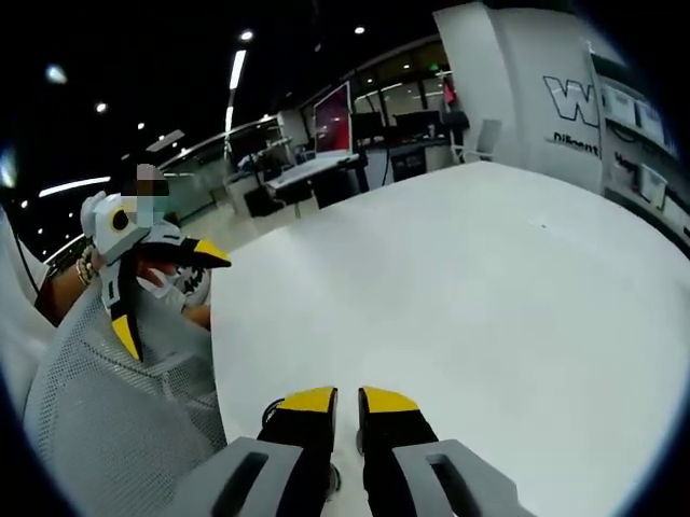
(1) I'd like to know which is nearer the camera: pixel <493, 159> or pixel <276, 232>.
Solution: Pixel <276, 232>.
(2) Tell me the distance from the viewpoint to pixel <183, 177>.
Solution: Roughly 12.0 ft.
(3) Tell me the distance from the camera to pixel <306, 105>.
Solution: Roughly 12.9 ft.
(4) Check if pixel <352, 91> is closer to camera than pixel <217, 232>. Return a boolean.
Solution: True
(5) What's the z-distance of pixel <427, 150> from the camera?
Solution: Roughly 6.1 ft.
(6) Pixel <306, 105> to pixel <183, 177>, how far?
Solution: Roughly 10.2 ft.
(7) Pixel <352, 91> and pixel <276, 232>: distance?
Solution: Roughly 1.5 ft.
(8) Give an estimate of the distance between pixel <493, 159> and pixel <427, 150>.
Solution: Roughly 2.1 ft.
